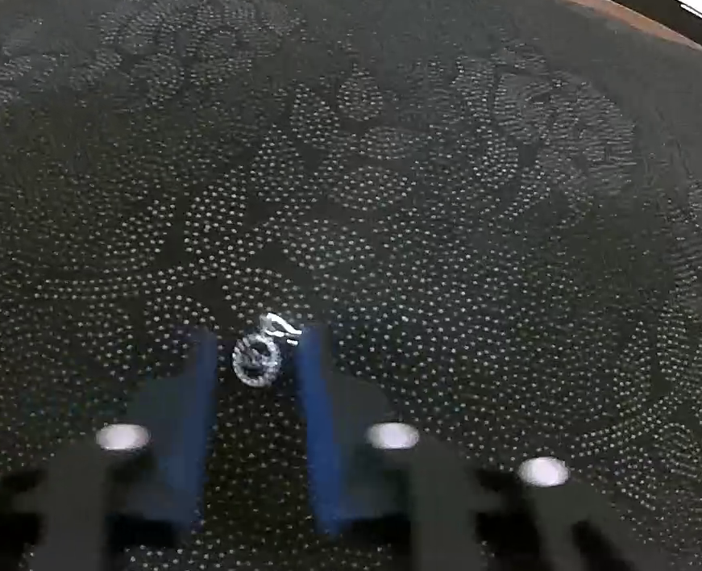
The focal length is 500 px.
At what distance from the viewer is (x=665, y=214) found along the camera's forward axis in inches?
6.96

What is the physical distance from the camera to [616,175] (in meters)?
0.18

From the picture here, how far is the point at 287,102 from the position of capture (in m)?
0.17

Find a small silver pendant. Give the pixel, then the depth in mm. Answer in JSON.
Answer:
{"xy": [258, 359], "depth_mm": 128}

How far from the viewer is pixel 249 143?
0.16 m

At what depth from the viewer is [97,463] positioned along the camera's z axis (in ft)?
0.22

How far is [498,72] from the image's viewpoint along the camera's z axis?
199mm

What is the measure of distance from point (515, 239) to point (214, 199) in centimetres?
9.9

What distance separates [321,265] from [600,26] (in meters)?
0.24

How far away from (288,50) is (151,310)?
12.3 centimetres

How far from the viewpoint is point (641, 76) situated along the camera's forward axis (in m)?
0.22

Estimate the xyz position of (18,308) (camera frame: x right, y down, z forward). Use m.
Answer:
(-0.097, 0.009, 0.122)

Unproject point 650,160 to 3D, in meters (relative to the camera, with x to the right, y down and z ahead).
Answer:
(0.139, -0.050, 0.191)

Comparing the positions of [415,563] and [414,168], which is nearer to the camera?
[415,563]

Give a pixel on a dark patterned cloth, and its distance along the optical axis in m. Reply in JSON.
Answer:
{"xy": [337, 139], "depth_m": 0.166}

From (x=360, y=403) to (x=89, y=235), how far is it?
0.10m

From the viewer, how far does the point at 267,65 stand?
0.18 metres

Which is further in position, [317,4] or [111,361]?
[317,4]
